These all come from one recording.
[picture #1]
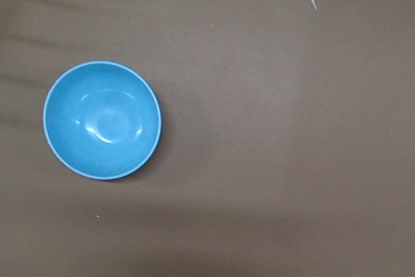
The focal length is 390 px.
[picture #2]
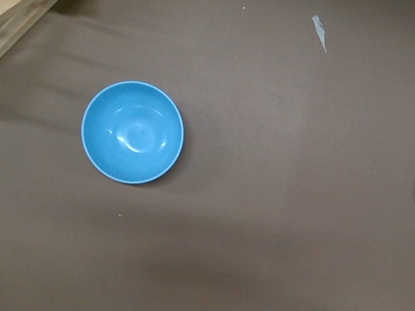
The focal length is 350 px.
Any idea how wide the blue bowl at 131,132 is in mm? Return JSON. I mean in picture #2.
{"estimate_mm": 134}

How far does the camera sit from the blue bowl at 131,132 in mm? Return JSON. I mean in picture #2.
{"estimate_mm": 501}

